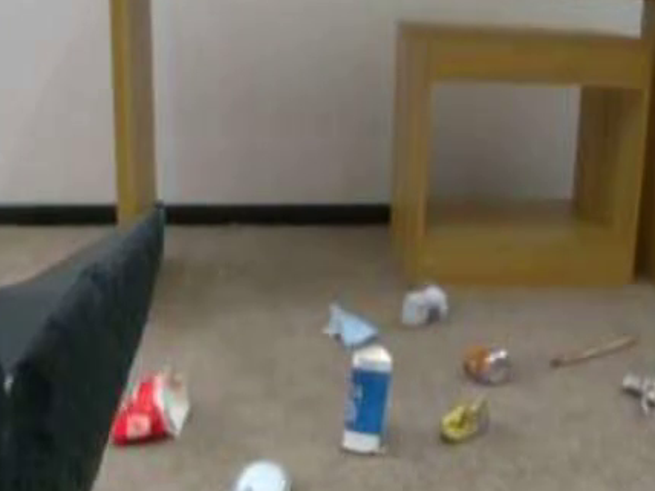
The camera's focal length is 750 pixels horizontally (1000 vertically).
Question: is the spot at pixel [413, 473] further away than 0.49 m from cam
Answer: Yep

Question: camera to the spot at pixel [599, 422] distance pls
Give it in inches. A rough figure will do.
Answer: 50

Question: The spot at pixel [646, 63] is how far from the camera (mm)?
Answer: 1749

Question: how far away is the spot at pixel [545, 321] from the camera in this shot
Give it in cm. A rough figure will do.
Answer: 165

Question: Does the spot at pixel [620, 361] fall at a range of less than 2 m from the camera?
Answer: Yep

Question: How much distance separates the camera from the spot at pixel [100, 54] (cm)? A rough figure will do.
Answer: 211

